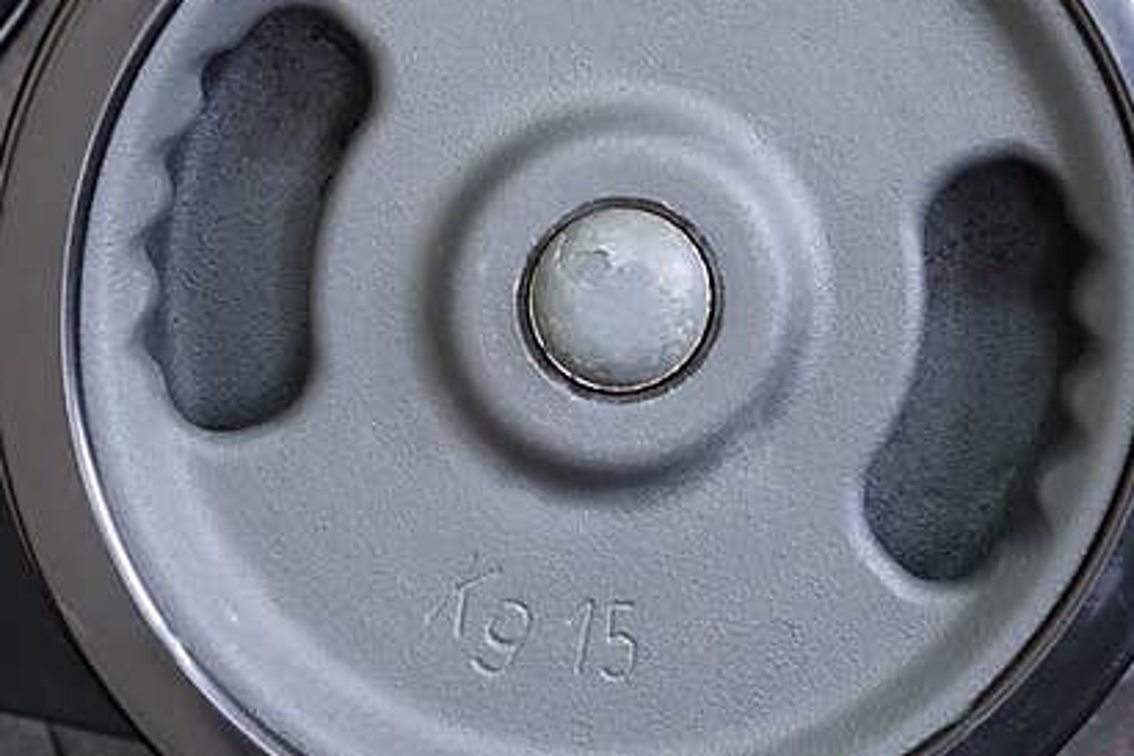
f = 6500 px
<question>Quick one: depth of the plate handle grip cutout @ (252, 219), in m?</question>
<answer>1.826 meters</answer>
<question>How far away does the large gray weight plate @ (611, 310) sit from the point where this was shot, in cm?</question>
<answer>178.5 centimeters</answer>
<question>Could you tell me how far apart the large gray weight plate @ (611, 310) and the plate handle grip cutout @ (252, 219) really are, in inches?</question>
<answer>4.4 inches</answer>
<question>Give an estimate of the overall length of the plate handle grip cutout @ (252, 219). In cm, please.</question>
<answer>12.2 centimeters</answer>
